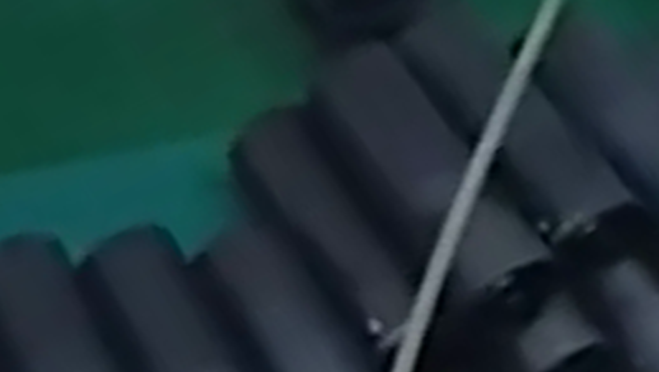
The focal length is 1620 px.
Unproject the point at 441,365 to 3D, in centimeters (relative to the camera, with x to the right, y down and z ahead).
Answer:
(5.6, 9.1, 82.0)

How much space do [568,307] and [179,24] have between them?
35.0 centimetres

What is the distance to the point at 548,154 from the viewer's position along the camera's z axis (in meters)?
0.785

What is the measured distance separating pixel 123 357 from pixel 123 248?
0.068 m

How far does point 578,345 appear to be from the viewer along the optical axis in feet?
2.608

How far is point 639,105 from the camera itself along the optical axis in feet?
2.879

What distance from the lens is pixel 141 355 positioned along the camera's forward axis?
0.747 meters

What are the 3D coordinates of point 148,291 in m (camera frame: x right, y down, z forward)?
(-0.087, 0.051, 0.776)

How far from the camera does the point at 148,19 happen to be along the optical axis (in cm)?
103.0

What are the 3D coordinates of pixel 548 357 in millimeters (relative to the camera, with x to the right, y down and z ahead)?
(107, 84, 797)

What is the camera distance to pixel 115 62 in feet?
3.375

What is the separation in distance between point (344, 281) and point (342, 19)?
0.240 metres

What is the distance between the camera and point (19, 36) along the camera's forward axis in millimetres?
1016

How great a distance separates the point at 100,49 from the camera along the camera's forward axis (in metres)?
1.027

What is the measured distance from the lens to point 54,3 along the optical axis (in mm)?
1019
